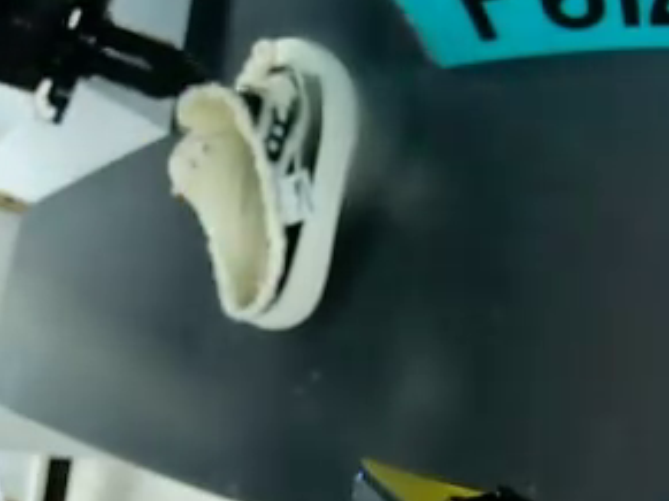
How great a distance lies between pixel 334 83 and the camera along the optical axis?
1.332 feet

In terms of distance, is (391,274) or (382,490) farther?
(391,274)

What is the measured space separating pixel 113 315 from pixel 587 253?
0.479 m

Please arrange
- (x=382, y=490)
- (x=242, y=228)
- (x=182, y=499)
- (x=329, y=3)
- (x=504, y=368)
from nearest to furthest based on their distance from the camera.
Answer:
(x=382, y=490), (x=504, y=368), (x=242, y=228), (x=329, y=3), (x=182, y=499)

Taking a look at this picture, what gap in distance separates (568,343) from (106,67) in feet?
1.182

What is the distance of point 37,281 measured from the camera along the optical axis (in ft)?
2.093

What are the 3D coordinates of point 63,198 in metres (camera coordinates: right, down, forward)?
(-0.414, -0.089, 0.669)

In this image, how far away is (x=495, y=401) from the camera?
11.44 inches

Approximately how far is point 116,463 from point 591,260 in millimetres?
1638

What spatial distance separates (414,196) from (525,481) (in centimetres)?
21.3

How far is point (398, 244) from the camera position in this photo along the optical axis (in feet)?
1.186

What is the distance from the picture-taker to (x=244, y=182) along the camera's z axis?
386mm

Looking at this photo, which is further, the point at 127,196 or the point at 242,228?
the point at 127,196

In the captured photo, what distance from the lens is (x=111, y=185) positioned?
1.968 feet

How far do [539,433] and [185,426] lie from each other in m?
0.304

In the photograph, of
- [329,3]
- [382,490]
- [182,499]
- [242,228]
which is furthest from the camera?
[182,499]

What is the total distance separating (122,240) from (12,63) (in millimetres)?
324

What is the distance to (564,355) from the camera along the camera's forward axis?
0.912 ft

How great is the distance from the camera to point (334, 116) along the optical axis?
1.298ft

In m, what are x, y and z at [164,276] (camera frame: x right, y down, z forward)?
(-0.177, 0.027, 0.485)

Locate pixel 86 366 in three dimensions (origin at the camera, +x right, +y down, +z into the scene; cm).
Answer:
(-29.0, 13.8, 50.9)

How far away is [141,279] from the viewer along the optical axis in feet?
1.653

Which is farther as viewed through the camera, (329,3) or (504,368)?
(329,3)
